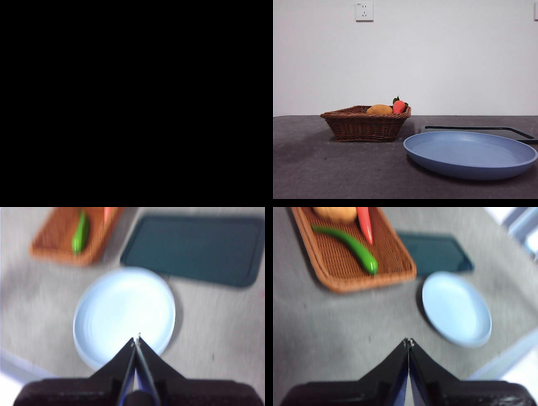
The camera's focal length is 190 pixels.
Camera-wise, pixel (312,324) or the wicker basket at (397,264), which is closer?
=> Pixel (312,324)
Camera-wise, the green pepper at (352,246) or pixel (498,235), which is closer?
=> The green pepper at (352,246)
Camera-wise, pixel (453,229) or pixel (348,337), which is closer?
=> Pixel (348,337)
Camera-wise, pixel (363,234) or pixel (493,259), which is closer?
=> Pixel (363,234)
